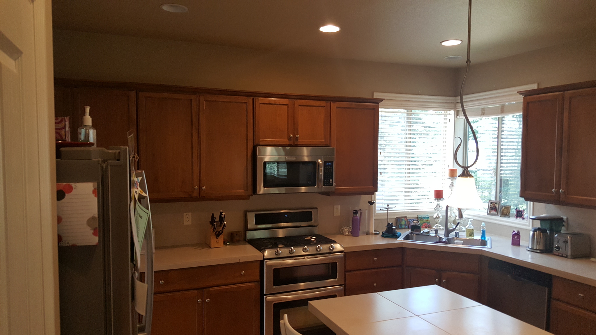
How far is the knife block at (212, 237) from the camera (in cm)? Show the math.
Edges: (210, 227), (210, 247)
Actual size ≈ 17.6 cm
Apparent size = 247 − 227 = 20 px
Focal length ≈ 390 px
Depth = focal length × actual size / apparent size = 390 × 17.6 / 20 = 343.2 cm
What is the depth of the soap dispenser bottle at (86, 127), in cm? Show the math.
Edges: (87, 105), (87, 141)
Actual size ≈ 13.1 cm
Apparent size = 141 − 105 = 36 px
Depth = focal length × actual size / apparent size = 390 × 13.1 / 36 = 141.9 cm
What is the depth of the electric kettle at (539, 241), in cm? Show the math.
Edges: (528, 241), (553, 241)
Actual size ≈ 20.5 cm
Apparent size = 553 − 528 = 25 px
Depth = focal length × actual size / apparent size = 390 × 20.5 / 25 = 319.8 cm
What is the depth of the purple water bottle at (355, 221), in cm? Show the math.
Edges: (356, 209), (355, 236)
Actual size ≈ 27.1 cm
Apparent size = √((356 − 355)² + (236 − 209)²) = 27 px
Depth = focal length × actual size / apparent size = 390 × 27.1 / 27 = 391.4 cm
